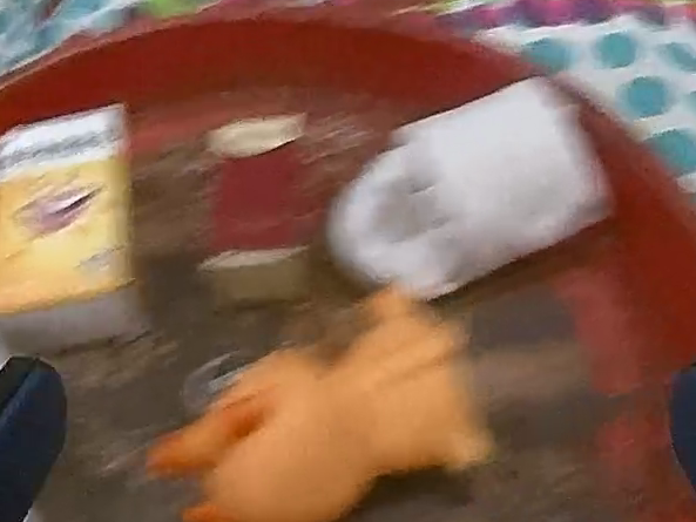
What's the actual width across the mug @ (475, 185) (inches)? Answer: 2.1 in
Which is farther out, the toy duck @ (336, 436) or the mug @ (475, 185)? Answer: the mug
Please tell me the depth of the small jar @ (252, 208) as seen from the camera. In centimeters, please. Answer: 23.6 cm
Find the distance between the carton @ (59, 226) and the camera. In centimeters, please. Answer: 23.0 cm
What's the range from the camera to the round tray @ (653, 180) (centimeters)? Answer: 22.8 cm
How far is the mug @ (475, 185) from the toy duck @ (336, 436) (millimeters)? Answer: 88 mm
